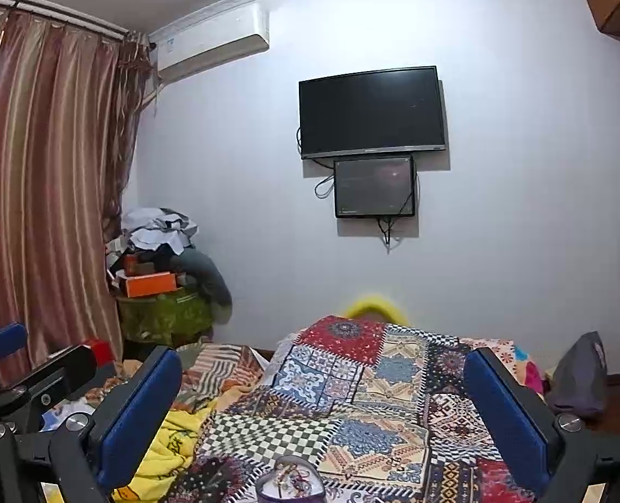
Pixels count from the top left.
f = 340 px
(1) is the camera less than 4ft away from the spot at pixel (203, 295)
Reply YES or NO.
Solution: NO
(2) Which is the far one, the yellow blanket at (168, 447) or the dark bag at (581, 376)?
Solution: the dark bag
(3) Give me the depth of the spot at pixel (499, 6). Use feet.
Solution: 4.1ft
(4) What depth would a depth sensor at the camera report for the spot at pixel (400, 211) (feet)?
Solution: 5.0ft
